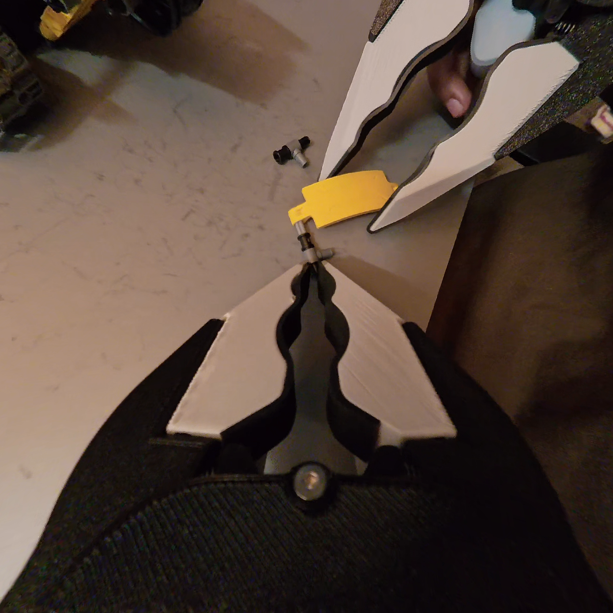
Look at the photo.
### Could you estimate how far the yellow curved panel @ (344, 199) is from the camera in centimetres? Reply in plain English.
In this image, the depth of the yellow curved panel @ (344, 199) is roughly 15.7 centimeters.

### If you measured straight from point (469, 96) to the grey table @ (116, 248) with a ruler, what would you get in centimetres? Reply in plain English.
Between point (469, 96) and the grey table @ (116, 248), the distance is 21.4 centimeters.

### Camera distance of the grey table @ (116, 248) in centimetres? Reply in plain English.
From the lens, the grey table @ (116, 248) is about 14.2 centimeters away.

